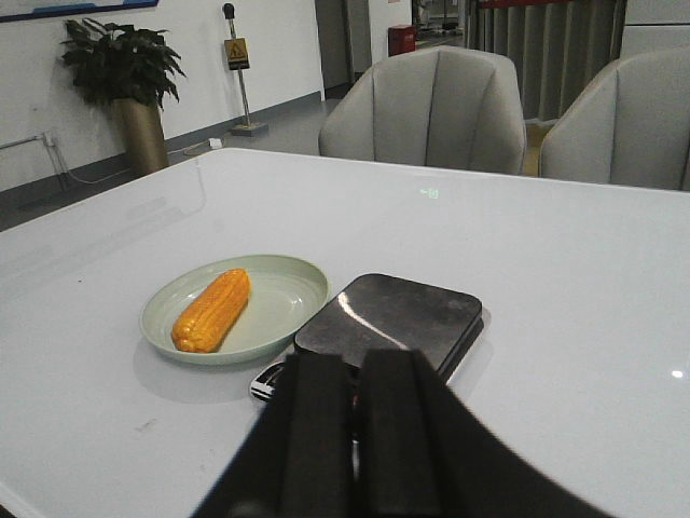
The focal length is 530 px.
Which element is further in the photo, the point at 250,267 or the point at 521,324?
the point at 250,267

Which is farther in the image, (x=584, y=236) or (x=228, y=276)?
(x=584, y=236)

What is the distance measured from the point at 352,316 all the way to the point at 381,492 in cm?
41.7

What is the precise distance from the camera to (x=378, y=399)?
0.094 m

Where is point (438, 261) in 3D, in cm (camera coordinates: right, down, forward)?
(11.8, 1.9, 65.1)

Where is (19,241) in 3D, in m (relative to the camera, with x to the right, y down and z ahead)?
(-0.506, -0.008, 0.842)

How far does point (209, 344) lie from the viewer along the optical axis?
0.496 meters

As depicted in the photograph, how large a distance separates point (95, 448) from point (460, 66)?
1060mm

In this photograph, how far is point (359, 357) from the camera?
1.432 ft

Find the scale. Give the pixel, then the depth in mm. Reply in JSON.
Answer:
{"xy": [399, 313], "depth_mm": 488}

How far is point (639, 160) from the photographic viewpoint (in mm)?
1033

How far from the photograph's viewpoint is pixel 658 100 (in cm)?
100.7

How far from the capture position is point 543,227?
71.1cm

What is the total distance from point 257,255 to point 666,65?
0.869 meters

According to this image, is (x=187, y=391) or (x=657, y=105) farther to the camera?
(x=657, y=105)

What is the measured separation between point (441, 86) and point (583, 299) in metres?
0.803

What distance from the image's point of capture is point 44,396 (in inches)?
19.38

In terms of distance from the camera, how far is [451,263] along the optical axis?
0.643m
